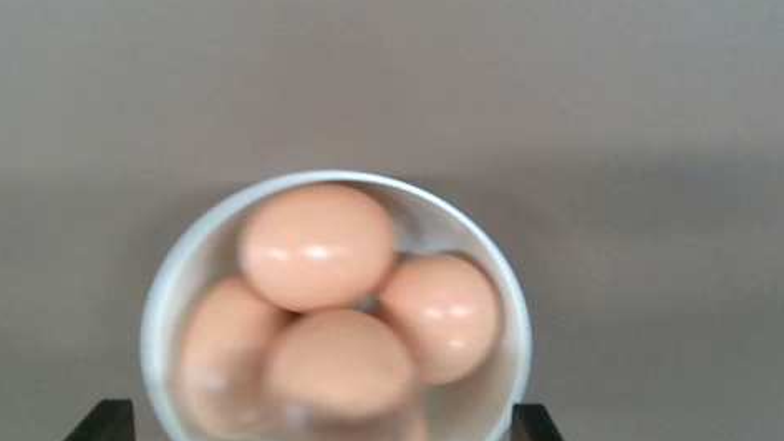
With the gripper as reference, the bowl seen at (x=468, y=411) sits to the right.
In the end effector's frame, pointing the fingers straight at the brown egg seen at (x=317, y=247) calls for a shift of 0.5 cm to the left and 3.7 cm up.
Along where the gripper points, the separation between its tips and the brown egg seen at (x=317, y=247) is 3.3 cm.
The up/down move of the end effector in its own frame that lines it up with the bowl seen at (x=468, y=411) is 2.1 cm down.
